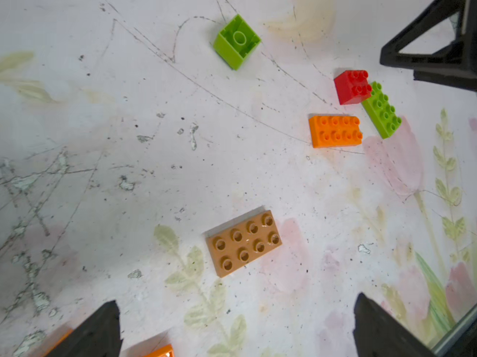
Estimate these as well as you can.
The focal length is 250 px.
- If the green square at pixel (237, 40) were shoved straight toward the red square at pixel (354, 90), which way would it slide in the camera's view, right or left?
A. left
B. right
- B. right
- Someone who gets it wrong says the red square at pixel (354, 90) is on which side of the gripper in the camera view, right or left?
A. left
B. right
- A. left
